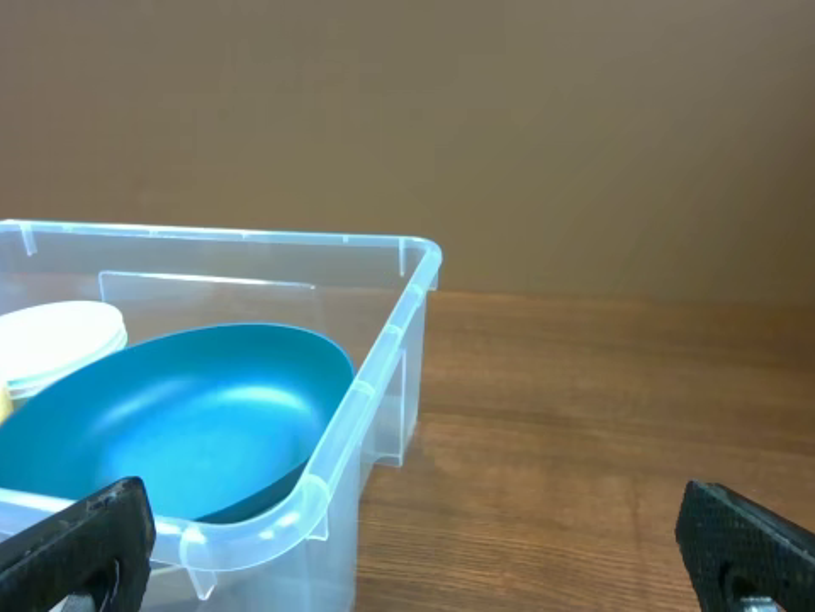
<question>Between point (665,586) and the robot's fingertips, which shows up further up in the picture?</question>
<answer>the robot's fingertips</answer>
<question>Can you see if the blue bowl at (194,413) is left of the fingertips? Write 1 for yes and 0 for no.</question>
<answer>1</answer>
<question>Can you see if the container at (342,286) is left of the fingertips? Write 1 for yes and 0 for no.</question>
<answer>1</answer>
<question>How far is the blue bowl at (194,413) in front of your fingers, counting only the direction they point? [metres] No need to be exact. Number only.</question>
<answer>0.24</answer>
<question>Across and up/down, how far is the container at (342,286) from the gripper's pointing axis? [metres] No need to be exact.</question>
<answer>0.07 left / 0.09 down</answer>
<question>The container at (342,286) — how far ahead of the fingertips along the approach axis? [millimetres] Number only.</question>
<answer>305</answer>
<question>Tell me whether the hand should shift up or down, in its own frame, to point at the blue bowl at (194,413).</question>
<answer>down</answer>
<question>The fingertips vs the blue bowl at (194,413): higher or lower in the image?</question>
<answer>lower</answer>
